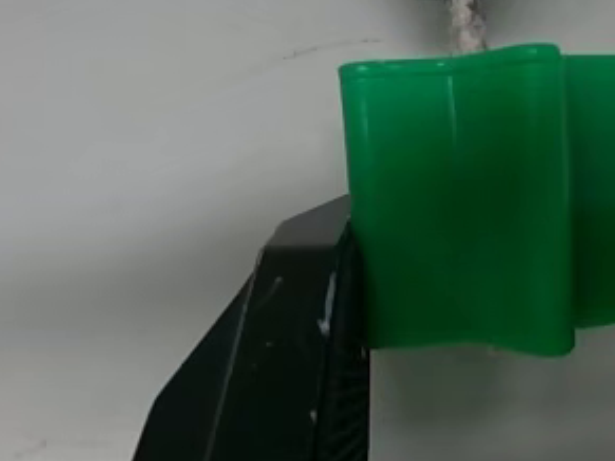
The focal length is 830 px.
<question>If you measured from the camera, how much farther would point (148, 333) be than point (440, 244)?</question>
<answer>25 millimetres.</answer>
<question>If you measured from the camera, how much farther would point (493, 415) be than point (569, 335)?</question>
<answer>20 millimetres.</answer>
<question>If you measured from the camera, how much farther would point (68, 322) be than point (516, 180)?</question>
<answer>31 millimetres.</answer>
<question>Is point (290, 341) more distant from the camera than 100 millimetres?</question>
<answer>No.</answer>
<question>Point (440, 244) to point (569, 335), how far?</question>
<answer>16 millimetres.</answer>
